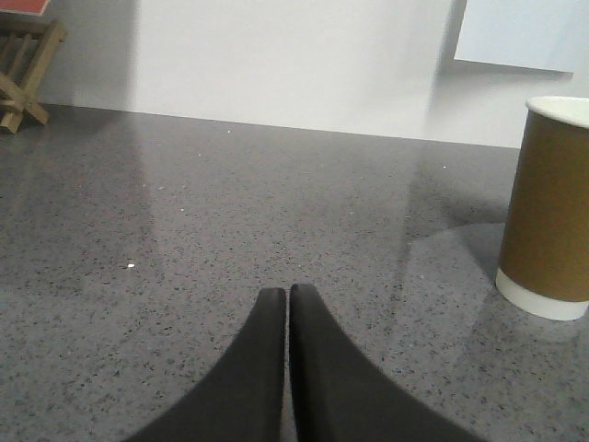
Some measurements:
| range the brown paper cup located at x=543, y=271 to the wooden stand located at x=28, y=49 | 25.9 inches |
